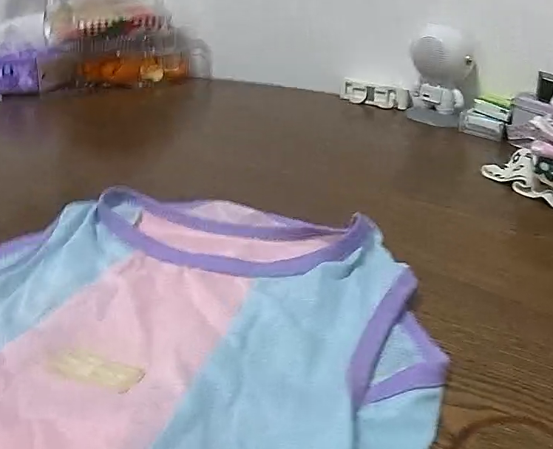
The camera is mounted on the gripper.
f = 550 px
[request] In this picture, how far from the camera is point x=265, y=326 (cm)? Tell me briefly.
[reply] Measured from the camera, point x=265, y=326 is 27.6 centimetres away.
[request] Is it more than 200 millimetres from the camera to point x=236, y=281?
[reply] yes
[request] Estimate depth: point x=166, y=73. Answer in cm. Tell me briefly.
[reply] From the lens, point x=166, y=73 is about 89.4 centimetres away.
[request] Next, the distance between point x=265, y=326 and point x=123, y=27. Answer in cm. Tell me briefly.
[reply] Straight-line distance, point x=265, y=326 to point x=123, y=27: 70.5 centimetres.
